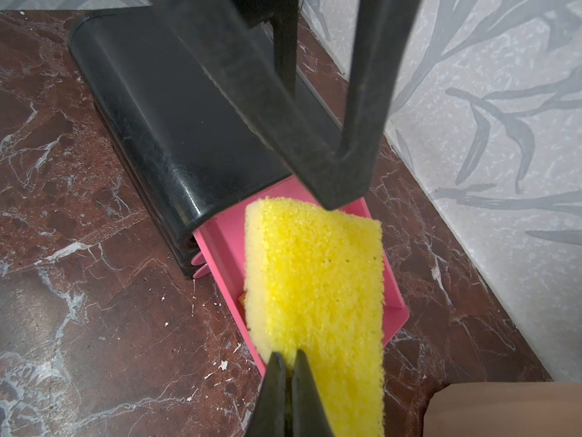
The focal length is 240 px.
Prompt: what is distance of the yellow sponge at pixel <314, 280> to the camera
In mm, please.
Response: 100 millimetres from the camera.

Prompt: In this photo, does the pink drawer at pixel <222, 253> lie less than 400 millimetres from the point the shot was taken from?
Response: Yep.

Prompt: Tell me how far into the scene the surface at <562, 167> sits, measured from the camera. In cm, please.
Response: It's 38.6 centimetres away.

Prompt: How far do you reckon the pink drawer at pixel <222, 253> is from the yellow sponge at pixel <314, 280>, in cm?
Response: Roughly 13.6 centimetres in a straight line.

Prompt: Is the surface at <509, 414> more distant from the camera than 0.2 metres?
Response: Yep.

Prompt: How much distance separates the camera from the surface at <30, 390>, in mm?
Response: I'd estimate 232 millimetres.

